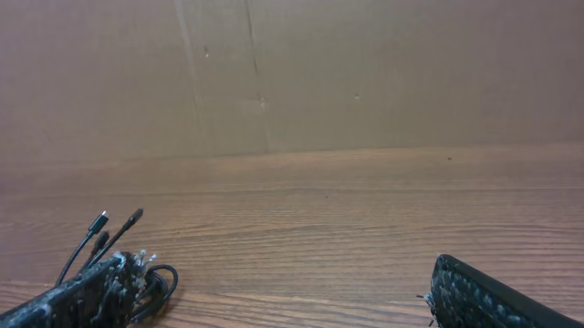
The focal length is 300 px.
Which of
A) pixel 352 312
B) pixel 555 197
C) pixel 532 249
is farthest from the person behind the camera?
pixel 555 197

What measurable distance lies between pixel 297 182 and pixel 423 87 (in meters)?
0.301

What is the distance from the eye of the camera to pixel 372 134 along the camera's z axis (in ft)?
2.000

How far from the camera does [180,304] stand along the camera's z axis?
0.316 m

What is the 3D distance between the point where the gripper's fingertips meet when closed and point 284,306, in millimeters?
232

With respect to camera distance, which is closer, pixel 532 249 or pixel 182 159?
pixel 532 249

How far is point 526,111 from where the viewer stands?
548 mm

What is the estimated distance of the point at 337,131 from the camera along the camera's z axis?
0.619 metres

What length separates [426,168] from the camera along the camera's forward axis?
51.8cm

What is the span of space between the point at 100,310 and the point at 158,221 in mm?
422

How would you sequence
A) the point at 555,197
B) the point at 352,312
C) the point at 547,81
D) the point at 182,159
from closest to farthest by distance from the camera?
the point at 352,312 → the point at 555,197 → the point at 547,81 → the point at 182,159

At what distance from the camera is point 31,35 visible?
0.627 metres

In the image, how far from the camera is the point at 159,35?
1.933 ft

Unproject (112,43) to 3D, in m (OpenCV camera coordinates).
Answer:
(-0.367, -0.248, 0.609)

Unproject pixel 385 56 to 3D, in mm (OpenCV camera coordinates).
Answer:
(178, -197, 546)

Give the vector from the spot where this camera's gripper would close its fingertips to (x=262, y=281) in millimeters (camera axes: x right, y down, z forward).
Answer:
(-30, 99, 238)

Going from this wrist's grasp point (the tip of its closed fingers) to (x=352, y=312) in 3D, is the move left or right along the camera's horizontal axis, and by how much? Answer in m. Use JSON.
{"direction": "right", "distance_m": 0.061}

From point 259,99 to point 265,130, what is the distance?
0.223ft

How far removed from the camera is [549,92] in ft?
1.739

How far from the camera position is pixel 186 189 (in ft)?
1.816

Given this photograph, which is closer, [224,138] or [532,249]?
[532,249]

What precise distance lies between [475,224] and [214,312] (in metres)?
0.330

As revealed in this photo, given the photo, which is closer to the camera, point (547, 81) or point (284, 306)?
point (284, 306)

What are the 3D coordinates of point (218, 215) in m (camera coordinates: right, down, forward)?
(-0.110, 0.083, 0.461)

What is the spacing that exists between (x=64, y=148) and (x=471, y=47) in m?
0.929

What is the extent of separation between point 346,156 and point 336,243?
263mm

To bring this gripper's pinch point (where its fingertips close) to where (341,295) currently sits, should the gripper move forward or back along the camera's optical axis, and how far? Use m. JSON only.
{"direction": "forward", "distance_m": 0.207}
